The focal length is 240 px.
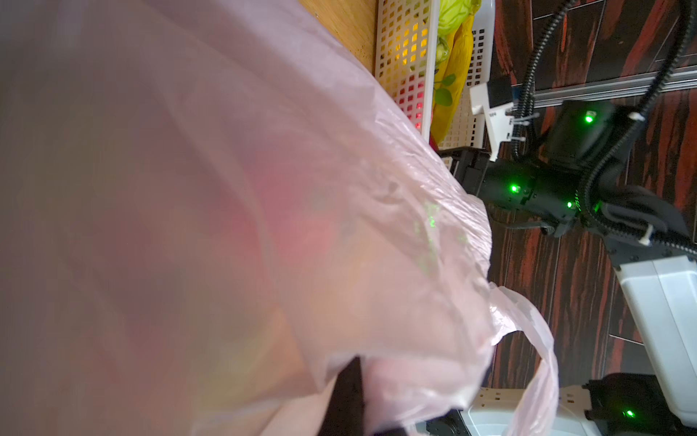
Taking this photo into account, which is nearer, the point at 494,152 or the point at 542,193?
the point at 542,193

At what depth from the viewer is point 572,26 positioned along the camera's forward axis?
50.9 centimetres

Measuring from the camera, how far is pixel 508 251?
730 millimetres

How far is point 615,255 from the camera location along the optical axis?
0.260 metres

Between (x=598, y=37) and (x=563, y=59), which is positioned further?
(x=563, y=59)

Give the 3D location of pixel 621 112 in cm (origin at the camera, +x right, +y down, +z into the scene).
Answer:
(25.9, -10.2, 24.1)

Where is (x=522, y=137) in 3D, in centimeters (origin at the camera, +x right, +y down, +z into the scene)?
(20.2, -9.8, 30.4)

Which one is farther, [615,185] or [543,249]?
[543,249]

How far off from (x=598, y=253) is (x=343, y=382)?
81.6cm

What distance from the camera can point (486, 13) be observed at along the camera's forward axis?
432 millimetres

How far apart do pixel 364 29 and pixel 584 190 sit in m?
0.319

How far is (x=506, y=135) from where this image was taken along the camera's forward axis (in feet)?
1.019

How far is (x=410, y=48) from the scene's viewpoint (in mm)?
289

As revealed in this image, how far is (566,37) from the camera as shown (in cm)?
53.7

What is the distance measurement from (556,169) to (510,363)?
2.077ft

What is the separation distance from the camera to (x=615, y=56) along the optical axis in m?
0.557

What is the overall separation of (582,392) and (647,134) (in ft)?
2.064

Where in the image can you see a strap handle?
(543, 351)
